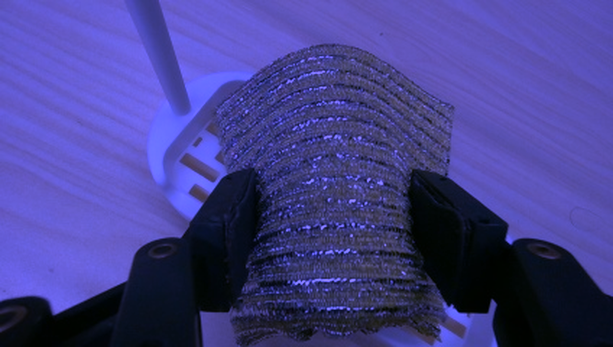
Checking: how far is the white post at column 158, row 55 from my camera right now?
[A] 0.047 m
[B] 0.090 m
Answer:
[B] 0.090 m
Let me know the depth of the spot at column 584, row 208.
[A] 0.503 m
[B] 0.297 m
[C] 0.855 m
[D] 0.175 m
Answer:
[D] 0.175 m
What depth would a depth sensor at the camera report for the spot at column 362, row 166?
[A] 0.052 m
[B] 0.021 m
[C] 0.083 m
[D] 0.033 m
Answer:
[C] 0.083 m
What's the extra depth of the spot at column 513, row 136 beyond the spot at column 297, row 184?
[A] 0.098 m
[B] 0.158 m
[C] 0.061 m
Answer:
[A] 0.098 m
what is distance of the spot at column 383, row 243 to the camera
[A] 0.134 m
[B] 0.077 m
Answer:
[B] 0.077 m
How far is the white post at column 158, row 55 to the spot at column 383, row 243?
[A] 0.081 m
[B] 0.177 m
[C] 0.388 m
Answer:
[A] 0.081 m
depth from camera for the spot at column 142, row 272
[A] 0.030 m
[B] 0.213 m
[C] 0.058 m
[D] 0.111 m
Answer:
[C] 0.058 m
